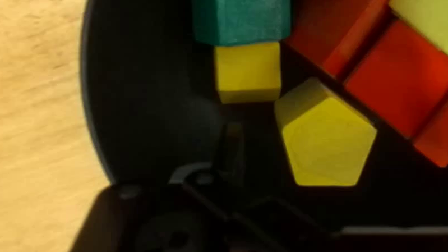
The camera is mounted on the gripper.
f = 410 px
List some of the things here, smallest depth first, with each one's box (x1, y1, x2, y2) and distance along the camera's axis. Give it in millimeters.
1. light yellow block: [275, 79, 377, 186], 165 mm
2. light yellow block: [214, 42, 281, 104], 174 mm

